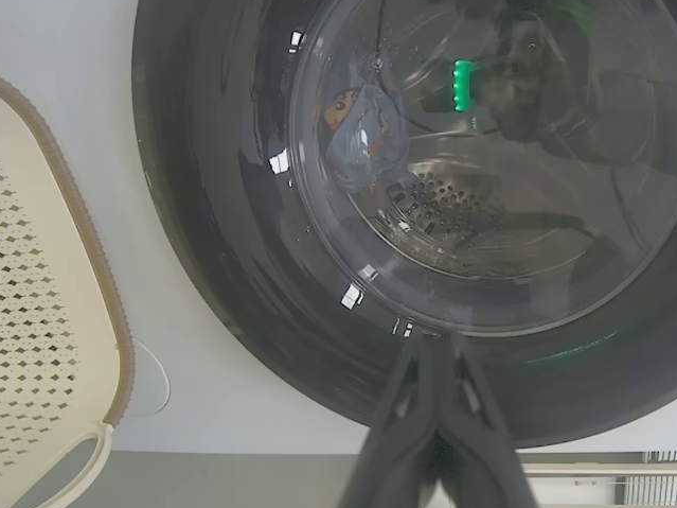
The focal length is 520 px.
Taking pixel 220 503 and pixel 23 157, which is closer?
pixel 23 157

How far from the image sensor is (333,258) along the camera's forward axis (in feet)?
1.488

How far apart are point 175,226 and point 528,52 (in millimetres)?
293

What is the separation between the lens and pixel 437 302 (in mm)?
446

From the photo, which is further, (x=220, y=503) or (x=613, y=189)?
(x=220, y=503)

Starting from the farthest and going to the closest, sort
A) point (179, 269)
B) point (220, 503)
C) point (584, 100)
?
point (220, 503) > point (179, 269) > point (584, 100)

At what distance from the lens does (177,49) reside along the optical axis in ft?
1.250

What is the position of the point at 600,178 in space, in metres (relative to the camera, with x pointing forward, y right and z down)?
(0.365, 0.198, -0.059)

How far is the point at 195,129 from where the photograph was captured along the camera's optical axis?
1.306 ft

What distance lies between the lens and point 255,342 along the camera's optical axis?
44.6 cm

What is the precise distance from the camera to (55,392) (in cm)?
50.4

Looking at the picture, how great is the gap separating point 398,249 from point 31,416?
1.127 feet

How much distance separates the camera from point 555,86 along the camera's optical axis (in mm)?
363

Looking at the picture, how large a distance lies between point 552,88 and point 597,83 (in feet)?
0.104

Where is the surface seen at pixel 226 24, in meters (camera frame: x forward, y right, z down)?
(0.371, -0.071, -0.150)

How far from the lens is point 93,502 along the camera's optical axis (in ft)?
2.084

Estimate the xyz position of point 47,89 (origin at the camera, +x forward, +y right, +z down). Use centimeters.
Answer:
(46.4, -22.3, -12.7)

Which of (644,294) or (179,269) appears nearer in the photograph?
(644,294)

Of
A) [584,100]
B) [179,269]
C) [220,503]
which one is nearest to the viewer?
[584,100]

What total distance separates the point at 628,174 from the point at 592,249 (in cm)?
6.4

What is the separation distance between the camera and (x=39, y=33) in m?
0.447

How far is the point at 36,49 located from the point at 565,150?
1.352ft

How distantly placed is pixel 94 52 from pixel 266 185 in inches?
6.43
